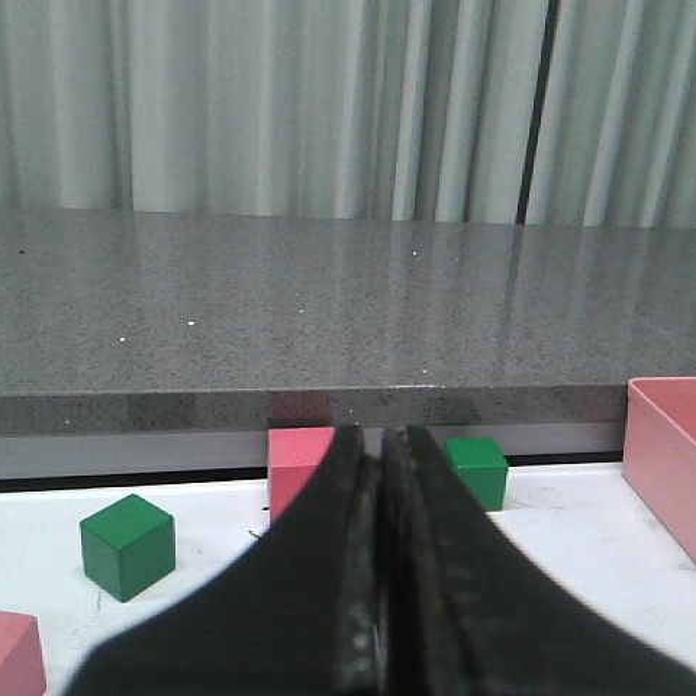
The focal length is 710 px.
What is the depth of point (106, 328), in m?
0.731
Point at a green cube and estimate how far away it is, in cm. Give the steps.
Pixel: (129, 537)
Edges: (84, 571), (173, 523)
Size in the image = √((173 − 84)² + (571 − 523)²) = 101 px
Real size ≈ 7.3 cm
Depth = focal length × real size ÷ size in the image = 710 × 7.3 ÷ 101 = 51.3 cm
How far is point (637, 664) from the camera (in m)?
0.059
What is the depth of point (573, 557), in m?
0.596
